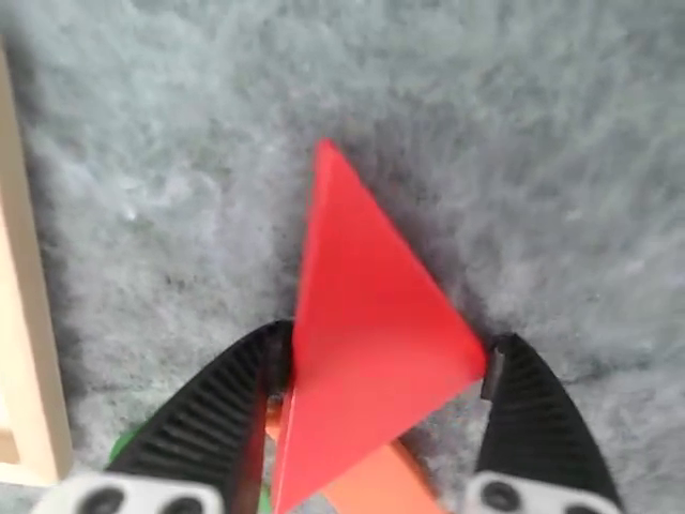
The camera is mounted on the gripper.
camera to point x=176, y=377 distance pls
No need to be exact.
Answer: 0.12 meters, roughly.
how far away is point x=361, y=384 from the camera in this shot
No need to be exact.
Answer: It's about 0.11 meters away.
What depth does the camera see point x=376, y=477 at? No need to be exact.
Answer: Close to 0.13 meters.
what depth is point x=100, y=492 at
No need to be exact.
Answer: That's 0.07 meters.
